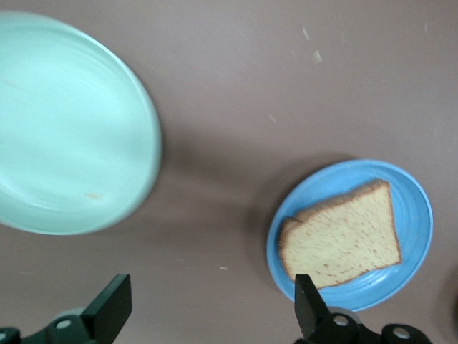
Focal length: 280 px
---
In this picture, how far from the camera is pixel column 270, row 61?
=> approx. 275 millimetres
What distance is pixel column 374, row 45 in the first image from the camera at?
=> approx. 280 millimetres
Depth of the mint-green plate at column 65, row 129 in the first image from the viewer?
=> approx. 271 millimetres
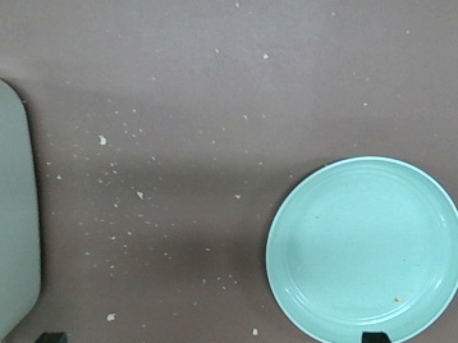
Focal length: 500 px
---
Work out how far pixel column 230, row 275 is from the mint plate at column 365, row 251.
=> approx. 140 millimetres
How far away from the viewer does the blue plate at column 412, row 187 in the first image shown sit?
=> approx. 309 millimetres
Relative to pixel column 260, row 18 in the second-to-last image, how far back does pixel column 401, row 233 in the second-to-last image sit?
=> approx. 75 millimetres
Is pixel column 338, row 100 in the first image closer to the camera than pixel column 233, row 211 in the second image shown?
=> yes
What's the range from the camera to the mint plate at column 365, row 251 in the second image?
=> approx. 506 millimetres
